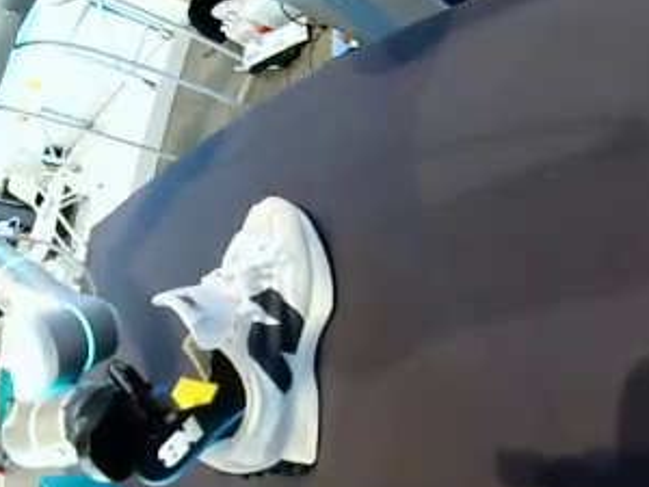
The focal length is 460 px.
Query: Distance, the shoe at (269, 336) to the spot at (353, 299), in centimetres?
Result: 8.8 cm.
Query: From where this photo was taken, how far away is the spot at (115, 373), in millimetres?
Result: 424 mm.
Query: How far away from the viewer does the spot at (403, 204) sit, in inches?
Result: 16.9 in.
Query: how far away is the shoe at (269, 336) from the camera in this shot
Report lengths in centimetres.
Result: 41.5 cm.
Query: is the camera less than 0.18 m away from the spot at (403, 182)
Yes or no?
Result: No.
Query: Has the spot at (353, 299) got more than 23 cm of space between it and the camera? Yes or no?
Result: Yes.
